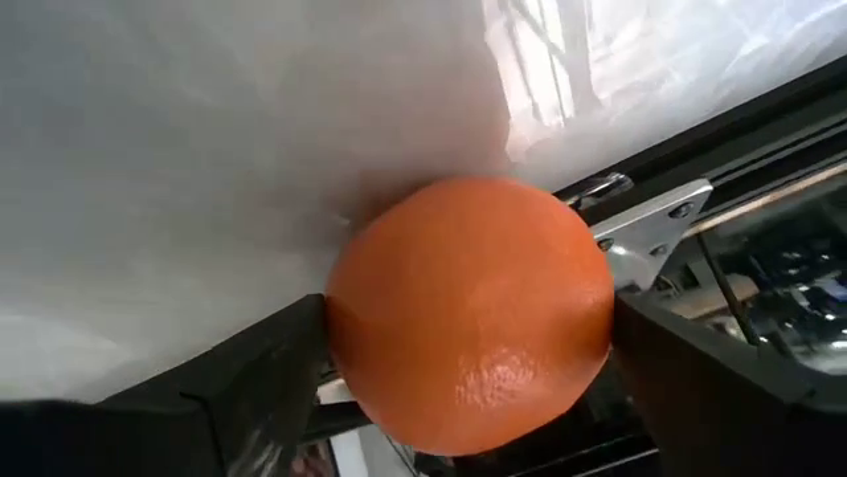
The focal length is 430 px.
If the right half of the photo were blacked out, could you still see the metal rail near (x=650, y=232)? No
After img = np.flipud(img), which side of the orange near (x=471, y=312) is the metal rail near (x=650, y=232) on, left or right? Right
